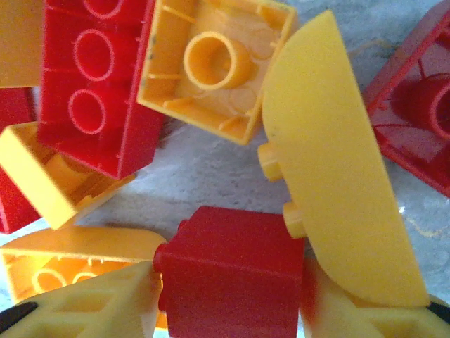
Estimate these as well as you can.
Could you tell me the side and height adjustment to line the gripper up with the red brick?
left by 0.001 metres, up by 0.020 metres
